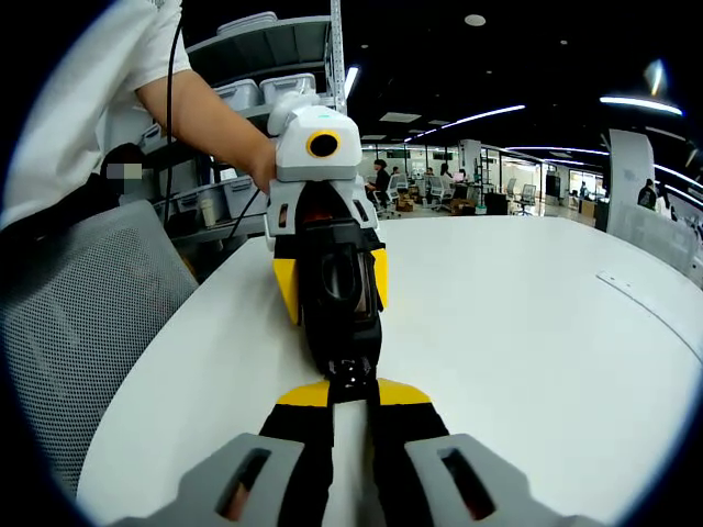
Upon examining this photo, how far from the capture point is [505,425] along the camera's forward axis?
8.1 cm

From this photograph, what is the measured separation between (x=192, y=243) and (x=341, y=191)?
1.141 meters

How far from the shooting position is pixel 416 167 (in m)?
5.365

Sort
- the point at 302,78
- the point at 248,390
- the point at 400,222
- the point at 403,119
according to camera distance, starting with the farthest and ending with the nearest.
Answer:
the point at 403,119
the point at 302,78
the point at 400,222
the point at 248,390

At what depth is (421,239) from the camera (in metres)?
0.398

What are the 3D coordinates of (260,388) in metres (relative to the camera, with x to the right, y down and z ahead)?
(-0.059, 0.073, 0.123)

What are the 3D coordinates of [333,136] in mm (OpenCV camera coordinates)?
(-17, -108, 164)

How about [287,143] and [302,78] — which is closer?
[287,143]

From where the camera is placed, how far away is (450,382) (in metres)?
0.118

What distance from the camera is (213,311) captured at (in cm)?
21.4

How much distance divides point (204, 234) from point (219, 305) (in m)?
0.997

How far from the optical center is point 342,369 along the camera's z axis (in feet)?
0.392

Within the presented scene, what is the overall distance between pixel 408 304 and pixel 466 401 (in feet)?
0.363

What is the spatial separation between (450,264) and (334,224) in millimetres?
202

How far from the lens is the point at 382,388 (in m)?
0.096

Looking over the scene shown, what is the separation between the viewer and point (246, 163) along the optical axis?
9.77 inches

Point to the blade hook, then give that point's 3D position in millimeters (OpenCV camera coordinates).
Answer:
(350,371), at (-2, 54, 118)

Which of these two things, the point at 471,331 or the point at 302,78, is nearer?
the point at 471,331
